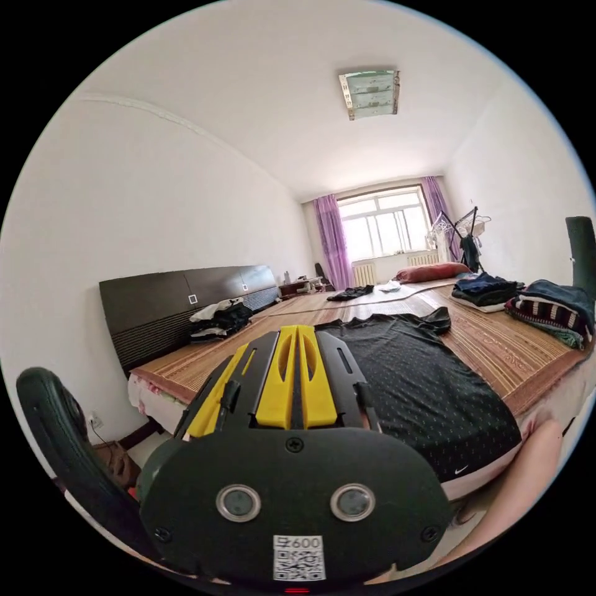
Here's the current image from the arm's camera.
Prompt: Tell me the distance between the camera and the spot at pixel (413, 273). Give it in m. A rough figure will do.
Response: 1.5 m.

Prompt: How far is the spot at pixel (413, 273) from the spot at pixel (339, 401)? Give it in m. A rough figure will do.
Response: 1.9 m.

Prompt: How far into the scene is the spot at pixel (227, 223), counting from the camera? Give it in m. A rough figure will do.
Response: 2.0 m.

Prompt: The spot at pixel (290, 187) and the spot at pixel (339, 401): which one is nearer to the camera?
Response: The spot at pixel (339, 401).

